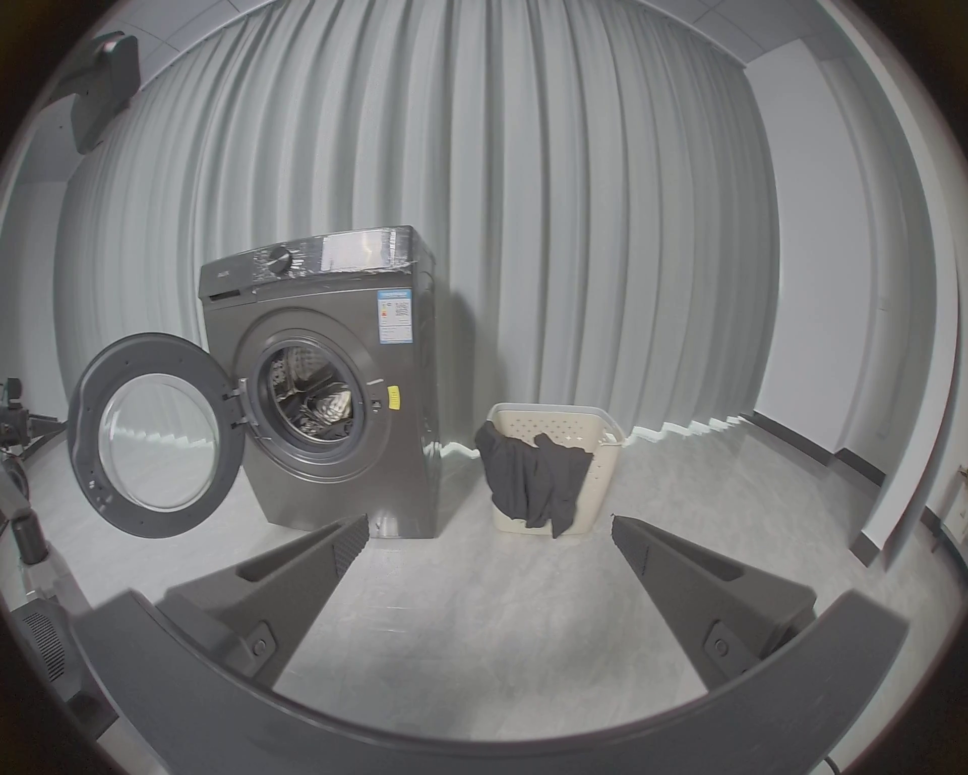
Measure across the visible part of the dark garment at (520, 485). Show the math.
Physical size ≈ 23.2 cm
Edge pixels: (509, 516), (541, 434)
Size in pixels = √((541 - 509)² + (516 - 434)²) = 88 px
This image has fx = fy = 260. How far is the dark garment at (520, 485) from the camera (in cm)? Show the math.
Distance from the camera = focal length × physical size / size in pixels = 260 × 23.2 / 88 = 68.5 cm
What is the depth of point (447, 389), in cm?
116.3
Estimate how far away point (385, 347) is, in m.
0.532
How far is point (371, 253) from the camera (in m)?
0.464
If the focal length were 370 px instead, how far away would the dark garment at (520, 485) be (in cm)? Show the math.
Distance from the camera = focal length × physical size / size in pixels = 370 × 23.2 / 88 = 97.5 cm
